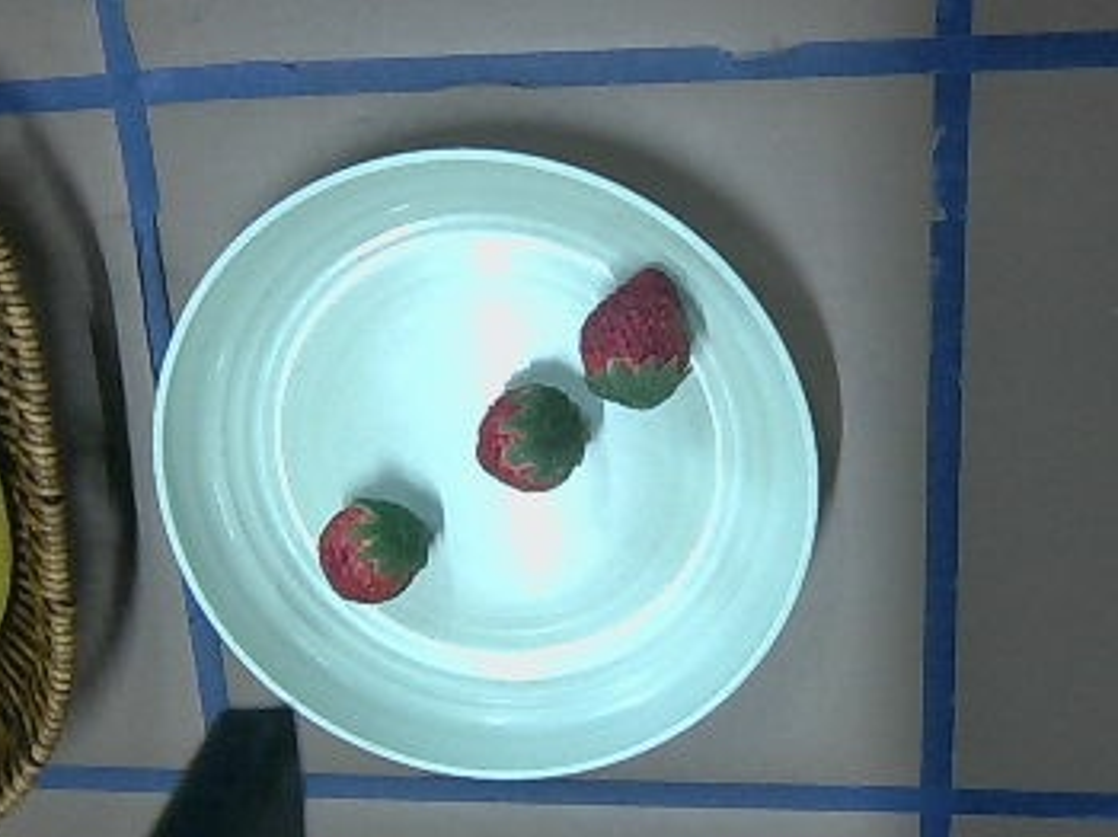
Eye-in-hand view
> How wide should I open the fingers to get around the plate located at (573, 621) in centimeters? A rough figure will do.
About 20 centimetres
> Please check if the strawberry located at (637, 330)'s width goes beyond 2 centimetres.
Yes
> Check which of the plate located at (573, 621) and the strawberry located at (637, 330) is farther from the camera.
The plate
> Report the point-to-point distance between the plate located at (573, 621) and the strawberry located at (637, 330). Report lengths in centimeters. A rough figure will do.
About 11 centimetres
